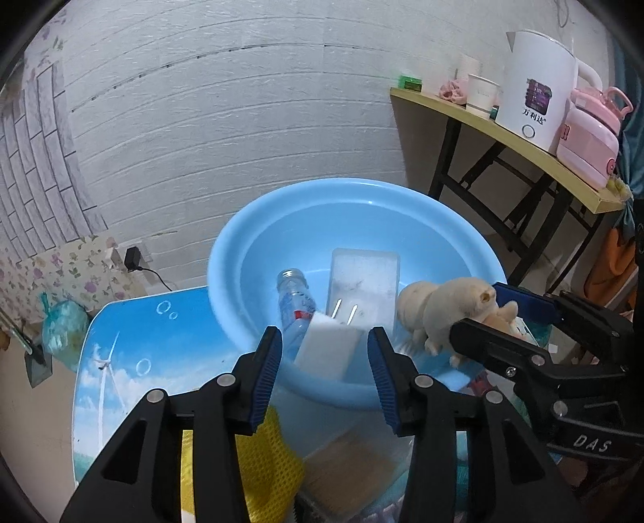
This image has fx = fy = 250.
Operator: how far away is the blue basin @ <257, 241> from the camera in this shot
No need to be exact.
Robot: It's about 0.24 meters away.
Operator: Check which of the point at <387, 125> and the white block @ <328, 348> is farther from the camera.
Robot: My answer is the point at <387, 125>.
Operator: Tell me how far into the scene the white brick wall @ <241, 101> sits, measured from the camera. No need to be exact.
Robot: 0.47 meters or so.
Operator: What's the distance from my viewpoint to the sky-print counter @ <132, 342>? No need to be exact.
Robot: Around 0.22 meters.
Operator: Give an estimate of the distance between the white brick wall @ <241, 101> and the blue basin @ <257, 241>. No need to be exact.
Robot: Just about 0.46 meters.
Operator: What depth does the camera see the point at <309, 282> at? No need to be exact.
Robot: The point at <309, 282> sits about 0.28 meters away.
